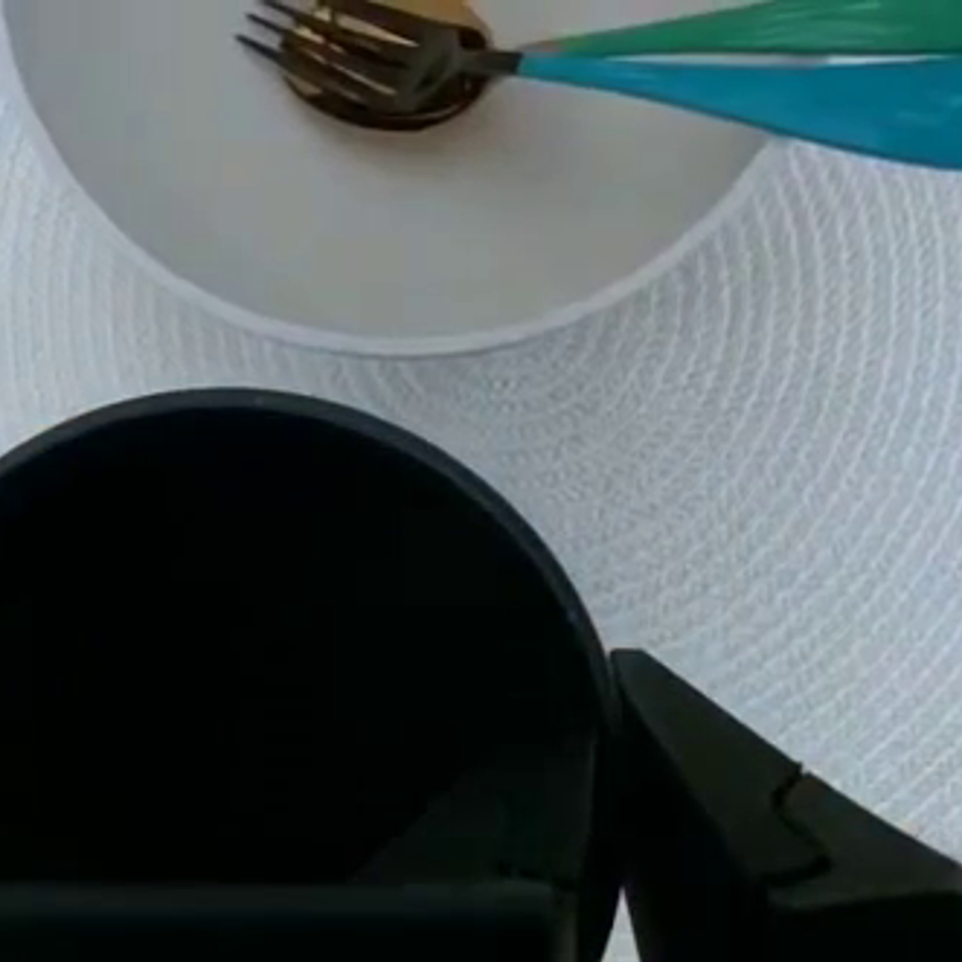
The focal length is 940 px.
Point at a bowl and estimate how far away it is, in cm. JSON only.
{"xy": [434, 242], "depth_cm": 20.4}
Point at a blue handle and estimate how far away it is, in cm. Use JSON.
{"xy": [940, 111], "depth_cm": 12.7}
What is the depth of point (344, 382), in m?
0.222
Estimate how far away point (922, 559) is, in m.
0.215
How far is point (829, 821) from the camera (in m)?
0.065
